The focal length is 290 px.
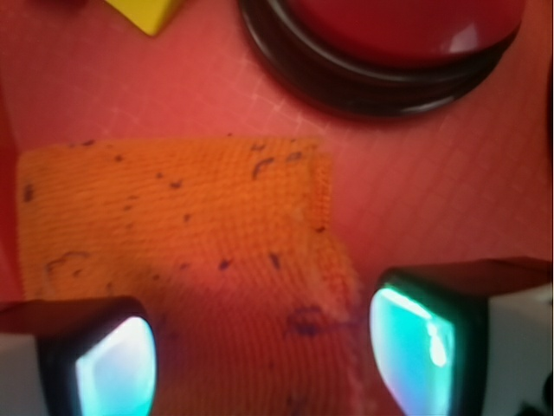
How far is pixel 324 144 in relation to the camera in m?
0.093

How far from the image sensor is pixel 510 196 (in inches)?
3.62

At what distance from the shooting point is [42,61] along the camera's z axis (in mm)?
98

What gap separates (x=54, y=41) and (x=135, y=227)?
3.08 inches

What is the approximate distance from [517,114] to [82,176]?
14.7 cm

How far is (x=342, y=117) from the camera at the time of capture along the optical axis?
0.294 feet

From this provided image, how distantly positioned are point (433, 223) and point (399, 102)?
1.69 inches

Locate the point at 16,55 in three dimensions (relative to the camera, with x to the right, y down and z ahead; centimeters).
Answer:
(-9.6, -6.1, 9.8)

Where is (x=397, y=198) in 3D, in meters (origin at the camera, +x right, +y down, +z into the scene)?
(0.045, -0.005, 0.095)

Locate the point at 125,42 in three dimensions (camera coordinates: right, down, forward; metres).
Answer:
(-0.047, -0.059, 0.094)

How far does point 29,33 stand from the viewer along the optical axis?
97mm

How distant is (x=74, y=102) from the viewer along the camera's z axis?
9.8 cm

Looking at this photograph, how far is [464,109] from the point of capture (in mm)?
90

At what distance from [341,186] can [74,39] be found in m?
0.109

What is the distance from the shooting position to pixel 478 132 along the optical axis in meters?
0.090

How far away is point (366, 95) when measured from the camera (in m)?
0.079

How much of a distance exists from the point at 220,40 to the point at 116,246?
74 millimetres

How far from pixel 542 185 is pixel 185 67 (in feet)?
0.427
